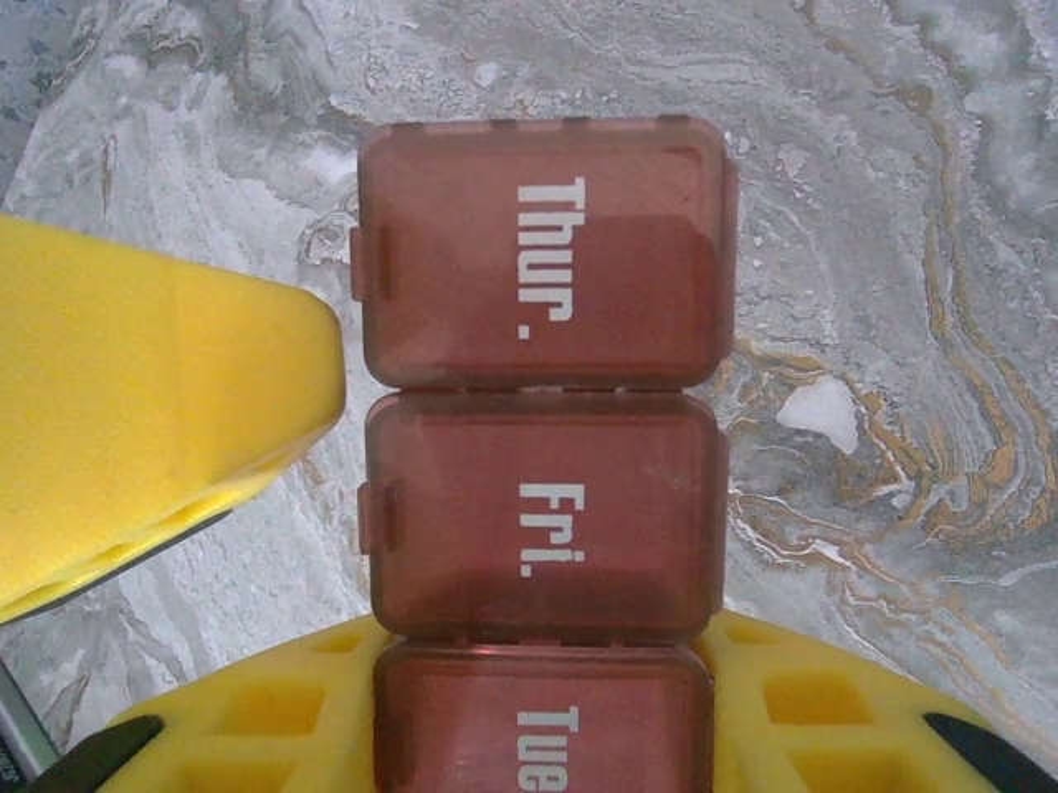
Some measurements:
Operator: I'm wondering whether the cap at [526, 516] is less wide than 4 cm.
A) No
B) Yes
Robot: B
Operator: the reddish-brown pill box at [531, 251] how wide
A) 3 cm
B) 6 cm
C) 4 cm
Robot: A
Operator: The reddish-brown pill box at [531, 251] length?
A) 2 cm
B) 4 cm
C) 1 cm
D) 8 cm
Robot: B
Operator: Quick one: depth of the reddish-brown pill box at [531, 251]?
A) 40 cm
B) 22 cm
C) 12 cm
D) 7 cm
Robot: D
